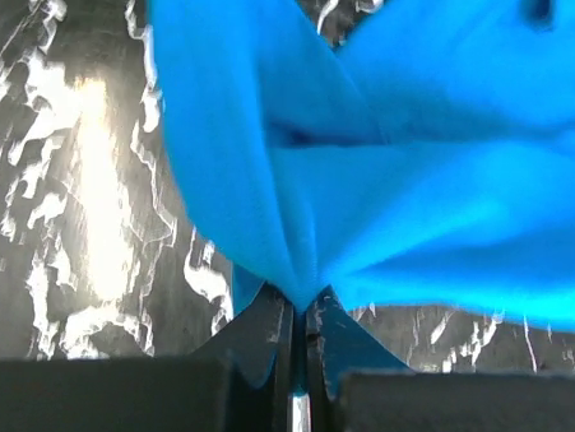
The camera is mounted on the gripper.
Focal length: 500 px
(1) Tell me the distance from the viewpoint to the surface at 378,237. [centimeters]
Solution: 20.6cm
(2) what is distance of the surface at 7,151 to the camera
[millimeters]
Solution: 273mm
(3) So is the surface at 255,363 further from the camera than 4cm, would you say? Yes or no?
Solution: yes
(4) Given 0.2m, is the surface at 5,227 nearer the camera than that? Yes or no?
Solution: no
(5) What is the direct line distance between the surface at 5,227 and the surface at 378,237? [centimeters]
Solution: 21.4cm
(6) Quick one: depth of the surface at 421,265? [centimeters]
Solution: 23.1cm
